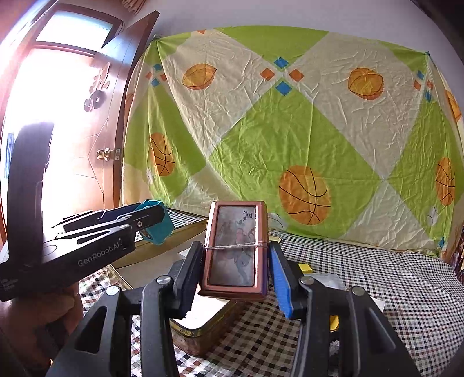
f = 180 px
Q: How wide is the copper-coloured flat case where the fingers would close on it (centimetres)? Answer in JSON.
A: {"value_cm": 4.1}
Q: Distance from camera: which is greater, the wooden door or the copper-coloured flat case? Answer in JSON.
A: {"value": "wooden door"}
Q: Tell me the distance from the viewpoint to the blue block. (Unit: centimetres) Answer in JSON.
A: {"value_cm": 17.6}
